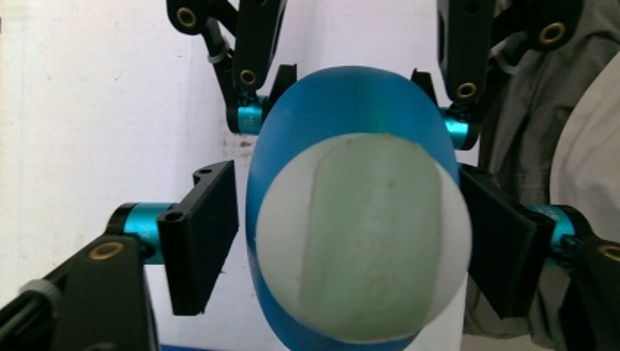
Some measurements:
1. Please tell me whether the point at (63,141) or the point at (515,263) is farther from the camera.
the point at (63,141)
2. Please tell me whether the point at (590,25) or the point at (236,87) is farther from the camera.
the point at (590,25)
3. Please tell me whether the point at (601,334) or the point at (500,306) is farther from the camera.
the point at (500,306)
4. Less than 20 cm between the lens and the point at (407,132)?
yes
